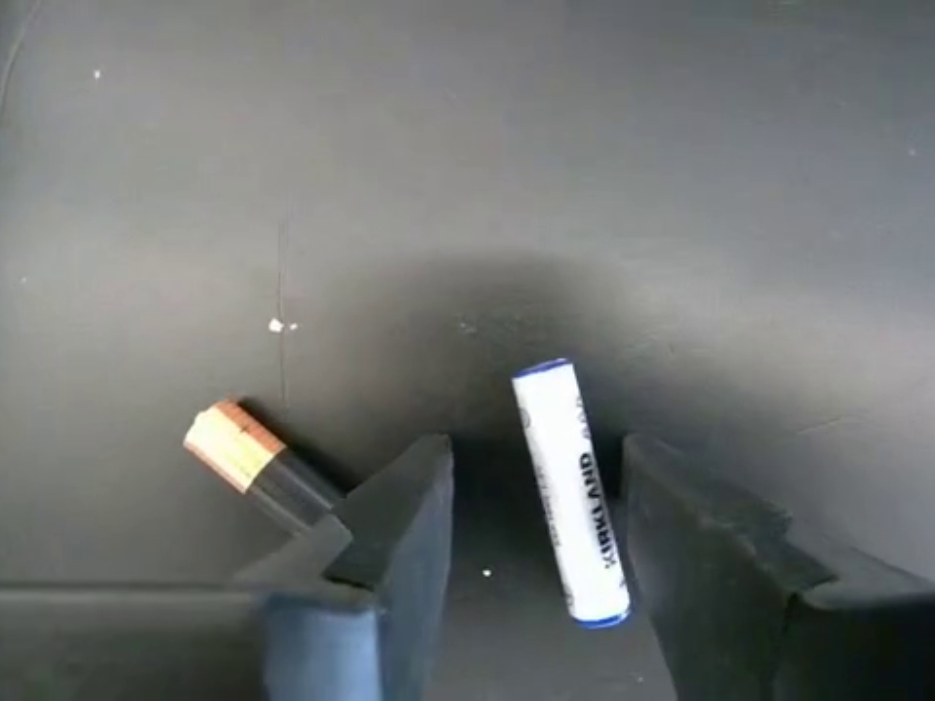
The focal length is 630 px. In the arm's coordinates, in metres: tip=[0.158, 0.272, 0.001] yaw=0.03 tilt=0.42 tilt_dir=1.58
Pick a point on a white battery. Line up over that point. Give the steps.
White battery: pixel (569, 493)
Spot straight below the gripper: (535, 466)
Gap right in the picture ~ 0.006 m
Gap up in the picture ~ -0.004 m
Picture right, in the arm's axes = (cos(yaw), sin(yaw)) = (cos(0.03), sin(0.03)) = (1.000, 0.030)
Picture up, in the arm's axes = (-sin(yaw), cos(yaw)) = (-0.030, 1.000)
Move = gap right * picture right + gap up * picture up = 0.006 * (1.000, 0.030) + (-0.004) * (-0.030, 1.000) = (0.006, -0.004) m
Target = tip + move = (0.158, 0.272) + (0.006, -0.004) = (0.164, 0.268) m
Length of the move = sqrt(0.006**2 + (-0.004)**2) = 0.007 m
Already lined up (within 0.02 m)? 0.007 < 0.02, so yes
